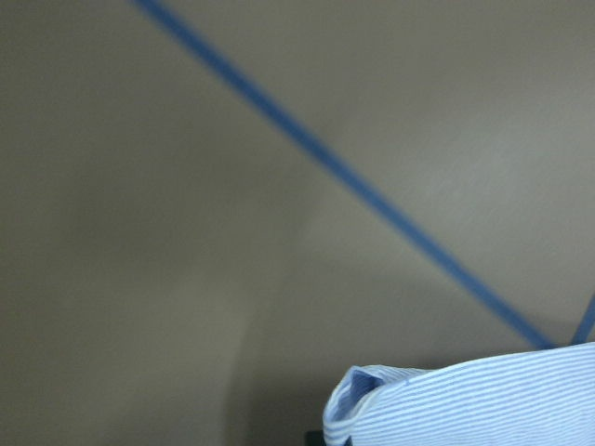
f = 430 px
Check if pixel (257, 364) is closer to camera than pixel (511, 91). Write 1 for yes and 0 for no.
1

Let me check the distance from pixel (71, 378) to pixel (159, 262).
About 67 millimetres

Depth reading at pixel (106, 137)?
About 220 millimetres

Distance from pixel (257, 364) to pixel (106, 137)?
About 140 millimetres

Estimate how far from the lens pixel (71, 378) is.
About 205 millimetres

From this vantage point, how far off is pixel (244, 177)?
About 235 millimetres

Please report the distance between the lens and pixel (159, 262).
About 220 millimetres

